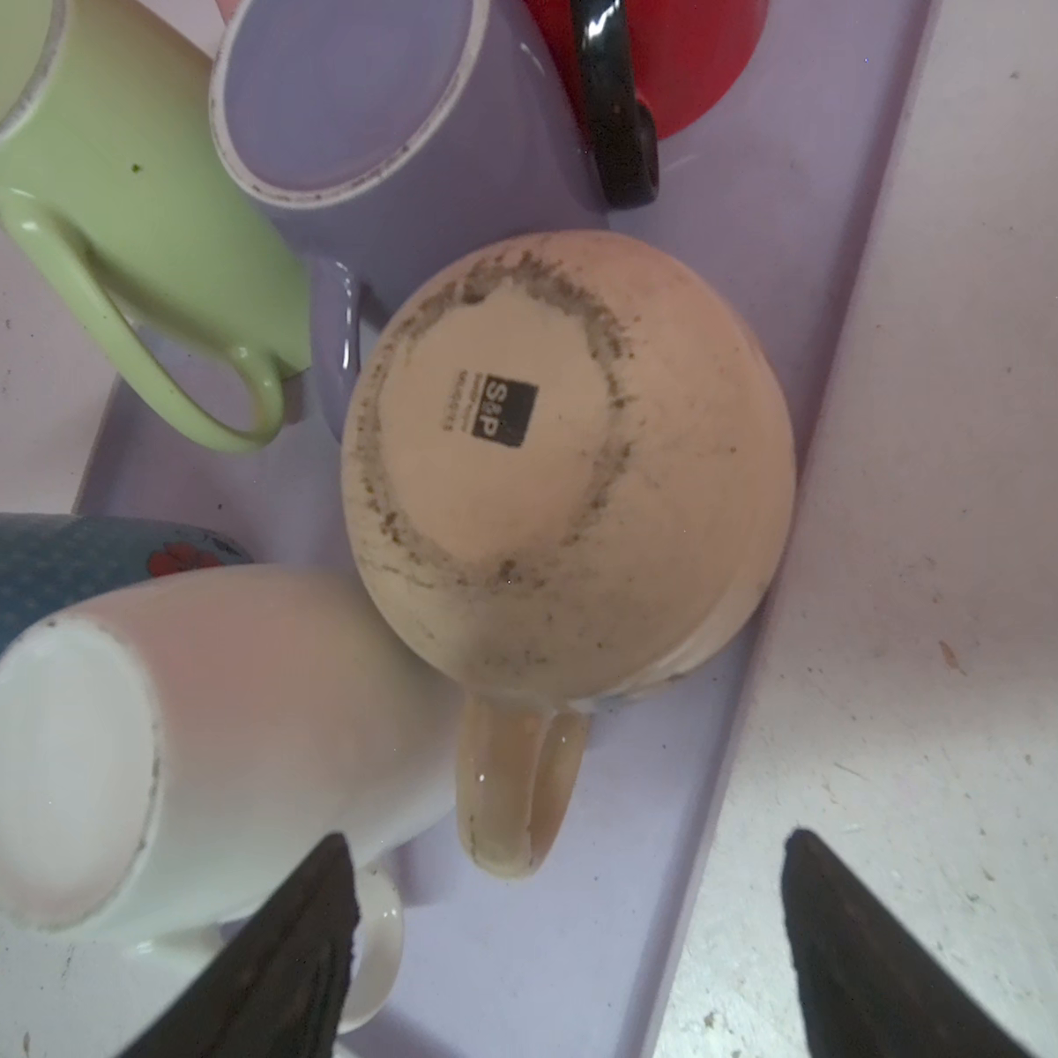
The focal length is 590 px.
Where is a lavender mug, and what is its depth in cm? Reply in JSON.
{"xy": [394, 130], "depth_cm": 12.4}
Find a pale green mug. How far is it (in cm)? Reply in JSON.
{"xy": [54, 93], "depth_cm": 13.8}
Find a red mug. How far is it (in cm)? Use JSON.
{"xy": [653, 60], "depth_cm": 17.1}
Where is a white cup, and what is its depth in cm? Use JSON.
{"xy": [212, 718], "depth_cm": 10.7}
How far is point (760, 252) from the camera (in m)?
0.183
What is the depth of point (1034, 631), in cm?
15.1
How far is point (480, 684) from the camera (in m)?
0.110
